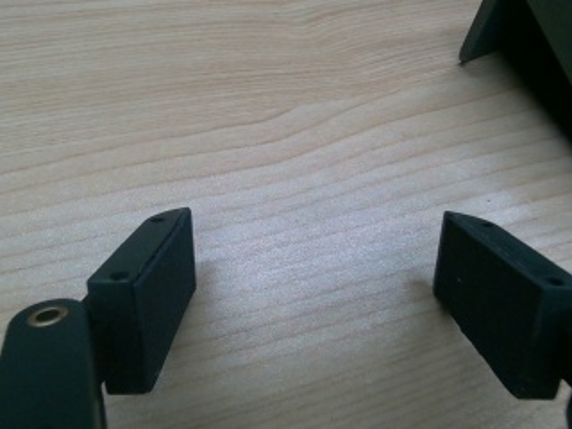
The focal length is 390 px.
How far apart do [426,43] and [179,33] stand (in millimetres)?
102

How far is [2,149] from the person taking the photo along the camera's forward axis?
0.422ft

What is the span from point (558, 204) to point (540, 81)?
0.057m

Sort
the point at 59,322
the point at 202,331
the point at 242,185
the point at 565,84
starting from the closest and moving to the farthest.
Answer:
the point at 59,322 < the point at 202,331 < the point at 242,185 < the point at 565,84

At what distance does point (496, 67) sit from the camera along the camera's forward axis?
0.510 feet

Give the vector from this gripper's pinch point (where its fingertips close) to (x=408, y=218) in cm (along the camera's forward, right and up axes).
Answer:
(0.7, 3.0, 0.6)

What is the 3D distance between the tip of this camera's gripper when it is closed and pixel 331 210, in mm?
14

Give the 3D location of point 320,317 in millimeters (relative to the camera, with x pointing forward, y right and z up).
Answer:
(106, 9, -28)

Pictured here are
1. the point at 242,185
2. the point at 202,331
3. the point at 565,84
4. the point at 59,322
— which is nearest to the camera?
the point at 59,322

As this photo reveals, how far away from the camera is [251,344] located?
10.2 cm

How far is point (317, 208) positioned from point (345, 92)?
5.2 cm

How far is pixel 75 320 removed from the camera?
6.1 cm

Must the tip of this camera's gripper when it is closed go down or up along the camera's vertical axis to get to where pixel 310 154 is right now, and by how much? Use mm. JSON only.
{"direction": "up", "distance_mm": 28}

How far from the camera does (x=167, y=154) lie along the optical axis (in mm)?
130

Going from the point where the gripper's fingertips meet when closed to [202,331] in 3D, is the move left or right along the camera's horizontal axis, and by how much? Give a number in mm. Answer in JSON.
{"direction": "left", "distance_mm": 30}

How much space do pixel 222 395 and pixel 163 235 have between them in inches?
1.75

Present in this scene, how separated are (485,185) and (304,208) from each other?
6.1 centimetres

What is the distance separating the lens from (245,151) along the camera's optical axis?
0.131 metres

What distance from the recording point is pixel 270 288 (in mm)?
109

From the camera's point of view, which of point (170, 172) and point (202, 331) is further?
point (170, 172)

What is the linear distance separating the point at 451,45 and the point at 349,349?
132 mm

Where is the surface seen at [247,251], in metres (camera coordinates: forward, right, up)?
(0.114, -0.011, -0.011)

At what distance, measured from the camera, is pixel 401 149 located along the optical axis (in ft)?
0.440

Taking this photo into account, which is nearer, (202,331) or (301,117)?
(202,331)

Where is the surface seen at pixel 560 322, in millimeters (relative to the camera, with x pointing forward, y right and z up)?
(62, 44, -17)

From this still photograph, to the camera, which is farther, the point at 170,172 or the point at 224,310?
the point at 170,172

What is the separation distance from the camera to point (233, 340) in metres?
0.102
